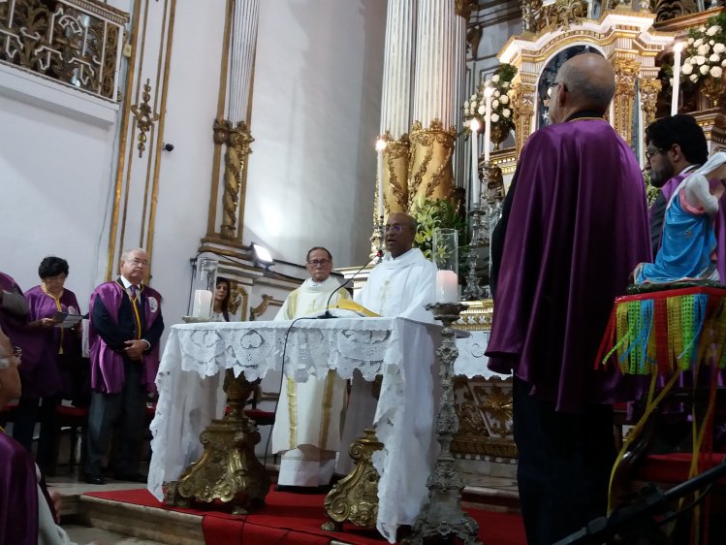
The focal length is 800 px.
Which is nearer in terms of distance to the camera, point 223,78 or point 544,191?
point 544,191

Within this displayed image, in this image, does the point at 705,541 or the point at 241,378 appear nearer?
the point at 705,541

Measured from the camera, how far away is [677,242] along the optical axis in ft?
7.73

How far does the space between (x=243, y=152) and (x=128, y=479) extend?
375 cm

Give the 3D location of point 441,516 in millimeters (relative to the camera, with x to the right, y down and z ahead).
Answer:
(319, 988, 3230)

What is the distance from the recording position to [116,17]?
743 cm

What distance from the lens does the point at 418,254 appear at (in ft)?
16.1

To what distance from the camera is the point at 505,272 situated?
2.44m

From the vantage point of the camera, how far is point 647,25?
6.43m

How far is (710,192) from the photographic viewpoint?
2.46 metres

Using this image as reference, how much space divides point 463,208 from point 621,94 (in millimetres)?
2330

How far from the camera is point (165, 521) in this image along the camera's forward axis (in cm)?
397

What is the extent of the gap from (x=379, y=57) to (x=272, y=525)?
7515 millimetres

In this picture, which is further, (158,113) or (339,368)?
(158,113)

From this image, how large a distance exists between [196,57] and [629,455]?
6.93 metres

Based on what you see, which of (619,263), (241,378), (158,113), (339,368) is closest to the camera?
(619,263)

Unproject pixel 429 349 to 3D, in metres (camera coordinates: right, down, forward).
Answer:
(0.30, 0.34, 3.57)

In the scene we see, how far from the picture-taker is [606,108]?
268cm

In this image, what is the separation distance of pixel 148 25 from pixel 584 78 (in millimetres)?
6051

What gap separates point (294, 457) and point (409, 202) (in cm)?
349

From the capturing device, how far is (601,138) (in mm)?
2475

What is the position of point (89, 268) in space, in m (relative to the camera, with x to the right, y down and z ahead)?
(-2.37, -0.04, 7.10)

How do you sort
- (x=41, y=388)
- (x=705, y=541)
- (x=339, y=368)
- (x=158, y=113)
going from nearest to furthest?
(x=705, y=541), (x=339, y=368), (x=41, y=388), (x=158, y=113)
